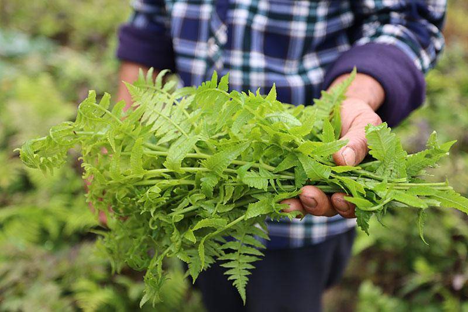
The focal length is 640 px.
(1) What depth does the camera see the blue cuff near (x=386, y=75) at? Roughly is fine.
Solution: The depth is 85 centimetres.
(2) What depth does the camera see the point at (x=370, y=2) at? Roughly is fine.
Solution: The depth is 92 centimetres.
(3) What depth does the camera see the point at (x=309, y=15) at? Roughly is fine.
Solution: The depth is 91 centimetres.
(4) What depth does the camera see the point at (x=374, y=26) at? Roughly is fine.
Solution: The depth is 95 centimetres.
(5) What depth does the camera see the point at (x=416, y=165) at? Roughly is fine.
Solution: The depth is 68 centimetres.
